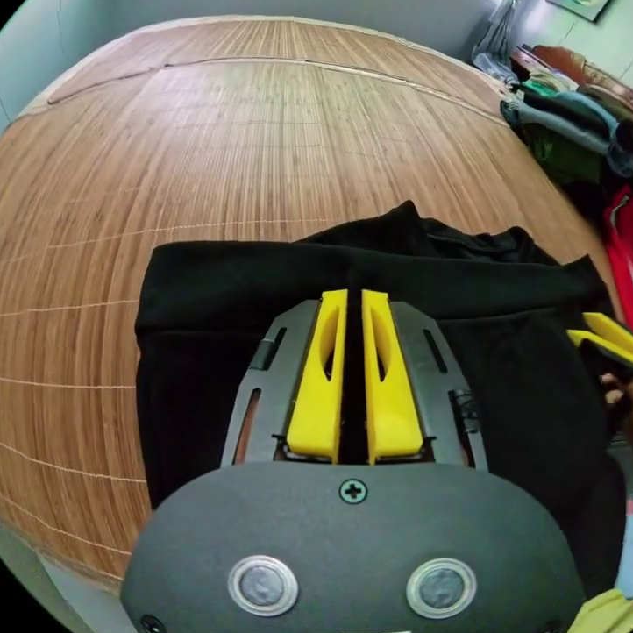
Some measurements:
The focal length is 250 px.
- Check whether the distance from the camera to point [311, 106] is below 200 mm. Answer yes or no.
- no
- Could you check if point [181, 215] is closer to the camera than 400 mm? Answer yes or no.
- yes
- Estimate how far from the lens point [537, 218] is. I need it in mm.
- 345 mm
